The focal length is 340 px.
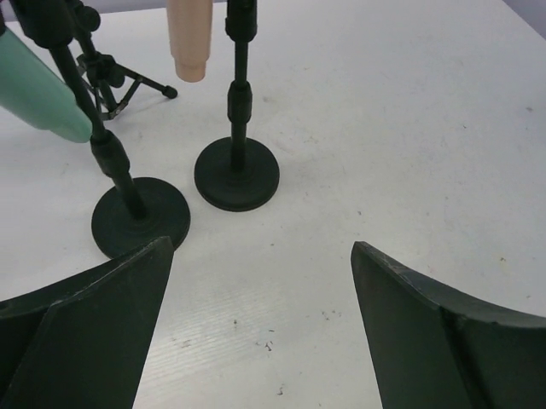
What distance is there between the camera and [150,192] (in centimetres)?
39.9

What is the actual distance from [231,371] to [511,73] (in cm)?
68.9

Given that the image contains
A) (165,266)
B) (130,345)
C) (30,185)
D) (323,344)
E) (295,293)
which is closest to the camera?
(130,345)

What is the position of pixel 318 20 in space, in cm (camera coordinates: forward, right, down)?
(62.3, 8.9, -35.3)

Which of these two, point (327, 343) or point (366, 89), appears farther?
point (366, 89)

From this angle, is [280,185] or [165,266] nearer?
[165,266]

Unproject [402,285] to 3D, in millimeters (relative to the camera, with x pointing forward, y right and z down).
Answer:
(93, 36, 21)

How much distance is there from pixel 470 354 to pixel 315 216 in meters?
0.364

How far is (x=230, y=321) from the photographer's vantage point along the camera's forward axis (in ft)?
1.153

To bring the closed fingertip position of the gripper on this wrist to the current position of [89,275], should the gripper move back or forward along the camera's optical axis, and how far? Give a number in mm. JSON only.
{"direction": "back", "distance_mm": 51}

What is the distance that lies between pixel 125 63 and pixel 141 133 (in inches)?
5.67

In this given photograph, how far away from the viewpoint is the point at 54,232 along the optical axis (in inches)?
14.77

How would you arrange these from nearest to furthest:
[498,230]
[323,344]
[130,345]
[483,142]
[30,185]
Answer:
[130,345] < [323,344] < [30,185] < [498,230] < [483,142]

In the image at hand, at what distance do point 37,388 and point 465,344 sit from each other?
0.086 metres

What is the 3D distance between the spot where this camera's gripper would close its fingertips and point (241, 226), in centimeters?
25.8

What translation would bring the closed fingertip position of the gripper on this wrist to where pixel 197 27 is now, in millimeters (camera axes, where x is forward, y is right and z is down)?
(86, -47, -145)

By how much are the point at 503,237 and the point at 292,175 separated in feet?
0.953

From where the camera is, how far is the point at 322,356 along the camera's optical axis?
345 millimetres

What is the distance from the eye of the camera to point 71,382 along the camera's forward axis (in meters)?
0.078

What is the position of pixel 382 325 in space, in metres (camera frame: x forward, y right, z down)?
(0.108, 0.036, 0.038)

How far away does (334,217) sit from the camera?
1.392ft

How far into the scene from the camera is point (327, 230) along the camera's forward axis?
0.414m

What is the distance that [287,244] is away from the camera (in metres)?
0.400

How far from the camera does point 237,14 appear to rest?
0.783ft

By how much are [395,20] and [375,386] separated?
64.9 cm

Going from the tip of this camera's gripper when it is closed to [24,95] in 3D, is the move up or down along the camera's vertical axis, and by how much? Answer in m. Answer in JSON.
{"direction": "up", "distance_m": 0.075}

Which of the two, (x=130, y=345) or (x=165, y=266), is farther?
(x=165, y=266)
